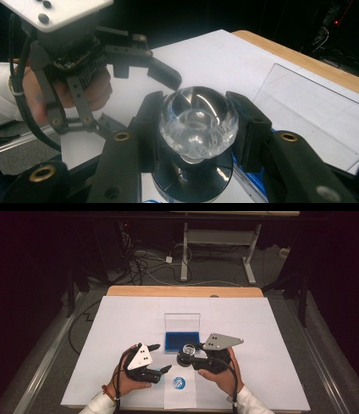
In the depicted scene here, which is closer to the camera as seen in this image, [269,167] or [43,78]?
[269,167]

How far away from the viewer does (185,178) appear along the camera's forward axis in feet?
0.29

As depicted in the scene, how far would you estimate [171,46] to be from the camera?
0.51 metres

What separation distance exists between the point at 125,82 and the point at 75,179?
0.34m

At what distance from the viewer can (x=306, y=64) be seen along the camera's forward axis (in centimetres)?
45.2

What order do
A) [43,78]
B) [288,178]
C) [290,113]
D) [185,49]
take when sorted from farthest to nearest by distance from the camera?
[185,49], [290,113], [43,78], [288,178]

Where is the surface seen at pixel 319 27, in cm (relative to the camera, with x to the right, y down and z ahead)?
(120.5, -63.5, 156.7)

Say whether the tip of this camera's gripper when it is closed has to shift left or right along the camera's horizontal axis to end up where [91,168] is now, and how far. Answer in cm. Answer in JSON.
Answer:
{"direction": "left", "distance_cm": 4.2}

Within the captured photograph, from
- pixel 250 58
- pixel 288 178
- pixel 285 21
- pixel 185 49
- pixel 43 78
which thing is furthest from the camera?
pixel 285 21

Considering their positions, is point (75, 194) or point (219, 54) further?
point (219, 54)

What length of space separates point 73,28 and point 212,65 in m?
0.33

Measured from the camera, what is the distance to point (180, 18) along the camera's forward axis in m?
1.23

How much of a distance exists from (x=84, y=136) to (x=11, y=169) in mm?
1053

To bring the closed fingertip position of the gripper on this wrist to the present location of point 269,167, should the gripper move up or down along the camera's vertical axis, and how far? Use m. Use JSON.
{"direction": "down", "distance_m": 0.019}

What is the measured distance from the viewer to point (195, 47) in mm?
506

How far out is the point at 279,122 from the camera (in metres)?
0.30

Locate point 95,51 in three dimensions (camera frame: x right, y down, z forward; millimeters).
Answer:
(-81, -48, 176)

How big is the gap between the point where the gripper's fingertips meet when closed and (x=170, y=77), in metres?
0.09

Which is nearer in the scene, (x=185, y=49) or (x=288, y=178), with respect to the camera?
(x=288, y=178)

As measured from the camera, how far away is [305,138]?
27.2 centimetres

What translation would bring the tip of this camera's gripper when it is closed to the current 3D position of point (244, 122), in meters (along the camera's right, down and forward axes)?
(0.020, 0.003, -0.031)

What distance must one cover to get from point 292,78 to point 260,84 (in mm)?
129

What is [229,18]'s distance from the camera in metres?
1.45

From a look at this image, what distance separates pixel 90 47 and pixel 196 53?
1.116ft

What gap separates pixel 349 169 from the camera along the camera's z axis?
9.21 inches

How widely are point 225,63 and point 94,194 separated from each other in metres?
0.43

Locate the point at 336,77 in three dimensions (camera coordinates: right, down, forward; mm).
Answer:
(353, -54, 410)
